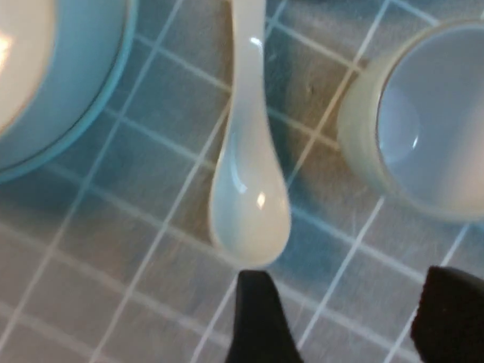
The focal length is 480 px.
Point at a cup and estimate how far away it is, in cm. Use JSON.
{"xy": [429, 124], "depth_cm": 25.1}
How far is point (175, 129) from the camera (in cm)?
25.4
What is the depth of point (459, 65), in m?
0.201
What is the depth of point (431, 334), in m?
0.105
